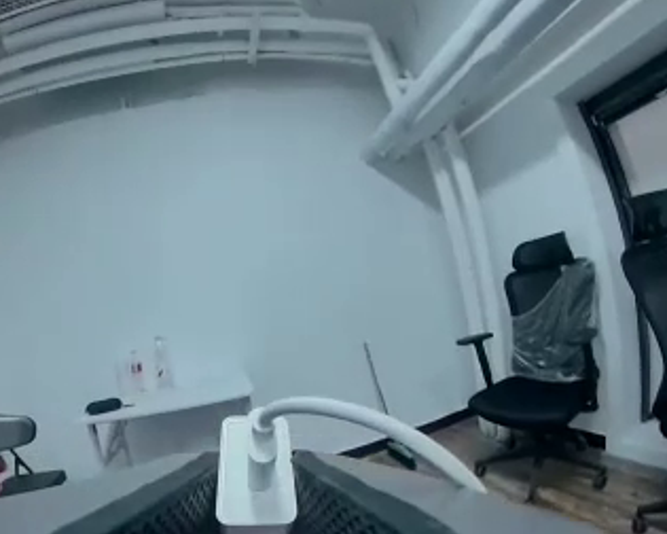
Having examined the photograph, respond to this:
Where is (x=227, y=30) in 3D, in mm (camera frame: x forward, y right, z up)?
(1710, -588, 1505)

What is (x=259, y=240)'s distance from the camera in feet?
6.529

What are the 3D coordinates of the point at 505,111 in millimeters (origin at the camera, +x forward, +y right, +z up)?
(1832, 1063, 939)

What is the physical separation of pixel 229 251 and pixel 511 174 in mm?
1799

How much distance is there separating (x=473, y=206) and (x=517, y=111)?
2.047 feet

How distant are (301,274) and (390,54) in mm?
1864

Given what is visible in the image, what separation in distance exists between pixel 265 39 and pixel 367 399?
8.309ft

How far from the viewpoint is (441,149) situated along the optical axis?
2.175 meters

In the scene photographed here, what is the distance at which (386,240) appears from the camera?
232.0 cm

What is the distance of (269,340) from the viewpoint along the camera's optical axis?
1900 mm

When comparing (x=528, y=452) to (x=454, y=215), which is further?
(x=454, y=215)

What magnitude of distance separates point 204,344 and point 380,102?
7.583ft

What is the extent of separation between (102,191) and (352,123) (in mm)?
1869

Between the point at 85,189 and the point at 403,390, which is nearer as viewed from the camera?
the point at 85,189

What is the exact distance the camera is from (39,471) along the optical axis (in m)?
1.212

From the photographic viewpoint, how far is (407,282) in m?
2.319

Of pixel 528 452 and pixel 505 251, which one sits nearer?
pixel 528 452

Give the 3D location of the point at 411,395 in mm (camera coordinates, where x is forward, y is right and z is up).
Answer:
(2181, 577, -889)

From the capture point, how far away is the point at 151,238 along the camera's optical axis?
1.750 m

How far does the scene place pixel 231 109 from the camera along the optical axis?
2.109 metres

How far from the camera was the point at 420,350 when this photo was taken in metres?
2.262
